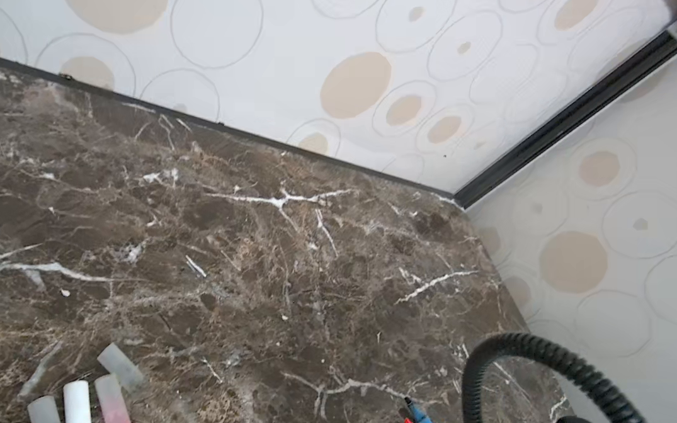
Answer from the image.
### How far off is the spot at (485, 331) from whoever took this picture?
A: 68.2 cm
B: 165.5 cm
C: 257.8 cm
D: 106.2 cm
A

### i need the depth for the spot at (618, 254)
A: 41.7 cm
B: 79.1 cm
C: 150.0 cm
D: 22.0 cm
B

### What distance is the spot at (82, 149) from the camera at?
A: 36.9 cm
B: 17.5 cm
A

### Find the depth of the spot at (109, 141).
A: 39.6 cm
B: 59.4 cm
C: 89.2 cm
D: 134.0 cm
A

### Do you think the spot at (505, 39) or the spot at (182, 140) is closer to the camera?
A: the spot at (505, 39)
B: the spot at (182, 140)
B

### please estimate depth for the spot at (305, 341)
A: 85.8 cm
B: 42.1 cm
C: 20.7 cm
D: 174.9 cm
B

